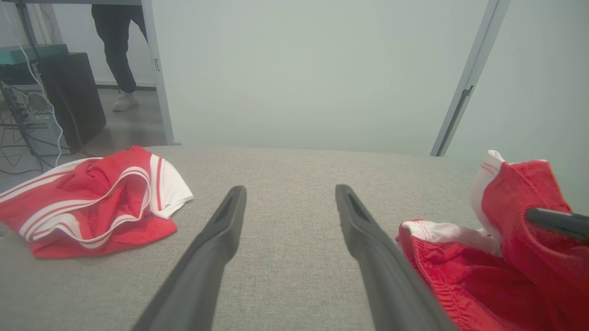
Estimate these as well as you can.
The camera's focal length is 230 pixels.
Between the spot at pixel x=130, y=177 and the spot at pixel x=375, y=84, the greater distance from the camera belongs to the spot at pixel x=375, y=84.
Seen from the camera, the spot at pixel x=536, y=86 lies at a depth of 0.752 m.
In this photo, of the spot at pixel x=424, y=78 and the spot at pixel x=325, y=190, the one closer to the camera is the spot at pixel x=325, y=190.
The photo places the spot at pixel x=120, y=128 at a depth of 1.532 m.
